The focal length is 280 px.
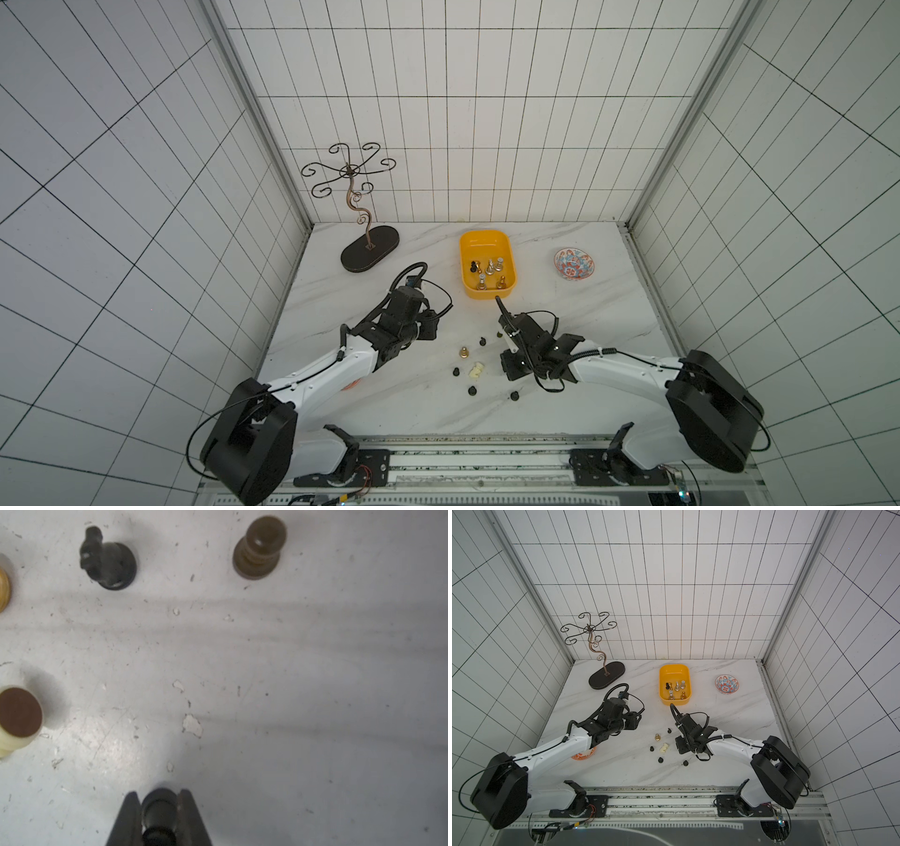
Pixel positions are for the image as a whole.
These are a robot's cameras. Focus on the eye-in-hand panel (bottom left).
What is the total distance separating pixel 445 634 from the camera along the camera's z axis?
0.115 metres

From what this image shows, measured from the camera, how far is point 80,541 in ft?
0.337

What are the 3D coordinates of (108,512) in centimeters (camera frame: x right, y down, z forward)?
(-4.7, -6.3, 10.2)

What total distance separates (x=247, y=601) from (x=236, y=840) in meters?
0.086

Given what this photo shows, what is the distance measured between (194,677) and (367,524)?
8.0cm

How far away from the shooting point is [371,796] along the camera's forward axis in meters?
0.120

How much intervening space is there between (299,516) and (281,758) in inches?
3.31

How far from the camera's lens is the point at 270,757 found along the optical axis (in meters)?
0.117

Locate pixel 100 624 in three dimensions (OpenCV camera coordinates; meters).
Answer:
(-0.051, -0.020, 0.107)

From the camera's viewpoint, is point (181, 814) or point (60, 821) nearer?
point (181, 814)

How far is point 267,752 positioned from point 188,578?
0.069 metres

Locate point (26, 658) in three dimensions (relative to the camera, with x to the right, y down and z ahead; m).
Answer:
(-0.086, -0.007, 0.107)

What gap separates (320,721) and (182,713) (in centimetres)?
5.1

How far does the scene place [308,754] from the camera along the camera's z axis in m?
0.117

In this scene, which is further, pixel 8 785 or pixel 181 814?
pixel 8 785

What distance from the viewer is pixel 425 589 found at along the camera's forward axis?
11.3cm

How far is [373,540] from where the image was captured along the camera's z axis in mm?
110

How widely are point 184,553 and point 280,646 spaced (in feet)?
0.162

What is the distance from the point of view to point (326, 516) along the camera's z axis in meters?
0.108

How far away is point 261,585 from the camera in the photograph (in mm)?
109
